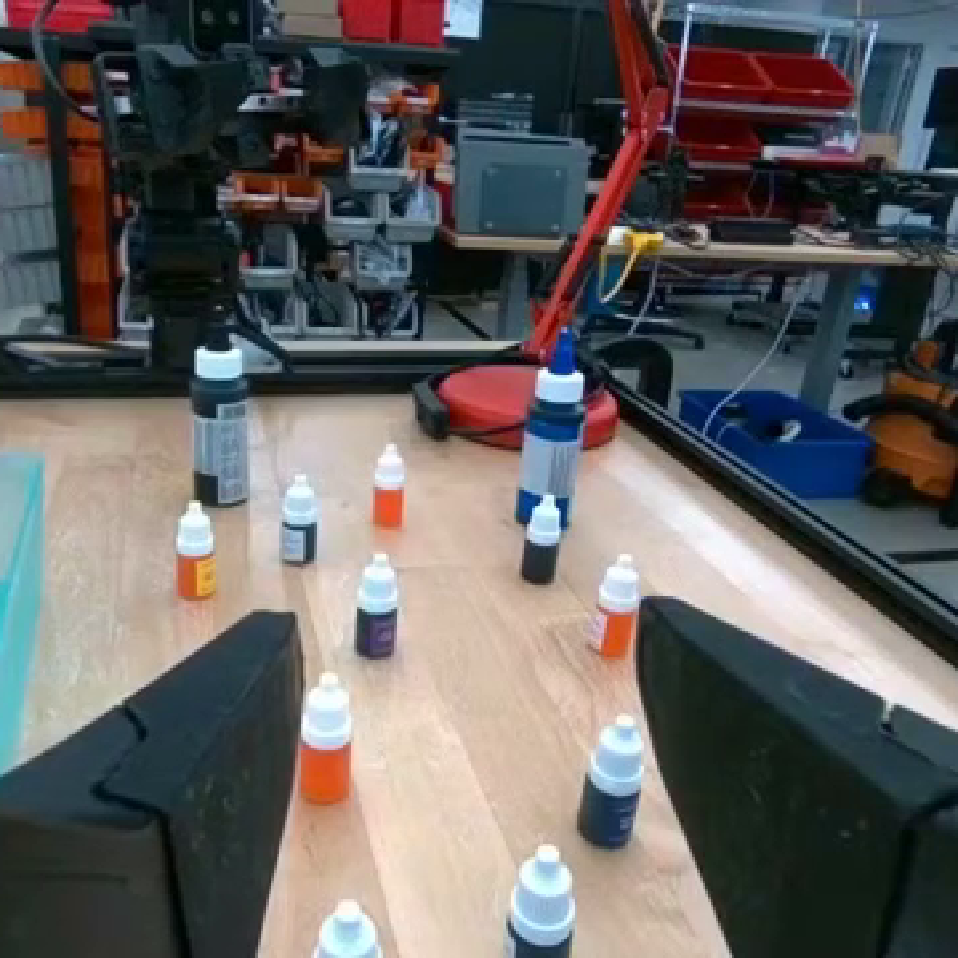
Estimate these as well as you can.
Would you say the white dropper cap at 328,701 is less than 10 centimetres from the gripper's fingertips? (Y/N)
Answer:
N.
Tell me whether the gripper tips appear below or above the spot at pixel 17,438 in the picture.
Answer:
Below.
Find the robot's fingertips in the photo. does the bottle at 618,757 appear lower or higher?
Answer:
Lower.
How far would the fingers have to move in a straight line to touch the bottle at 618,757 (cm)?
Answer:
20.6 centimetres.
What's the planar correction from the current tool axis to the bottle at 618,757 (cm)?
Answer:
Right by 6.6 centimetres, then down by 13.3 centimetres.
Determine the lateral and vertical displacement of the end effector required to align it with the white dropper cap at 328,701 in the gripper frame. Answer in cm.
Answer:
Left by 3.3 centimetres, then down by 12.4 centimetres.
